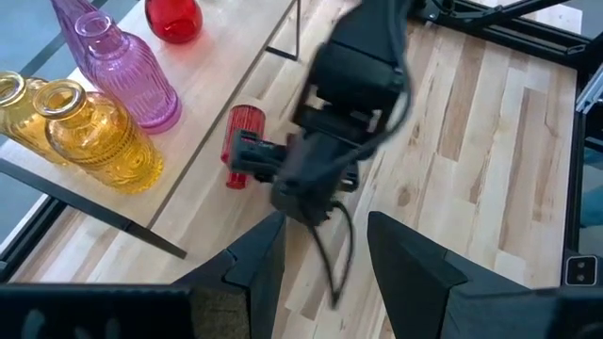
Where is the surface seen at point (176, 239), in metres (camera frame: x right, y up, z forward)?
(-0.186, -0.099, 0.447)

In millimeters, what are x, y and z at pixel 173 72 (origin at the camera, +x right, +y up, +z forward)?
(-164, 126, 384)

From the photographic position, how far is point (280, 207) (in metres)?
0.295

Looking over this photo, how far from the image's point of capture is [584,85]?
23.51 inches

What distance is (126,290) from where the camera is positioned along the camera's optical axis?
0.036 meters

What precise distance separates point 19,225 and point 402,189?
567 millimetres

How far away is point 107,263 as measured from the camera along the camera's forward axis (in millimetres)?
429

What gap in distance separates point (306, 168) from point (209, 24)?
0.963ft

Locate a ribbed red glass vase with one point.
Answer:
(246, 119)

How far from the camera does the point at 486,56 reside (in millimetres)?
617

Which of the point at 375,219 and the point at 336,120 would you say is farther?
the point at 336,120

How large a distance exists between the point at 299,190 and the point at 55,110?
187mm

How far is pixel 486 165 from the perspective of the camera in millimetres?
519

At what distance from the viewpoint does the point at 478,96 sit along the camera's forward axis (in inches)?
22.66

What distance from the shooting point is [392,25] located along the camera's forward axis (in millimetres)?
246

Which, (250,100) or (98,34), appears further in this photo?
(250,100)

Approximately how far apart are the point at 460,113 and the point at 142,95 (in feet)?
1.697
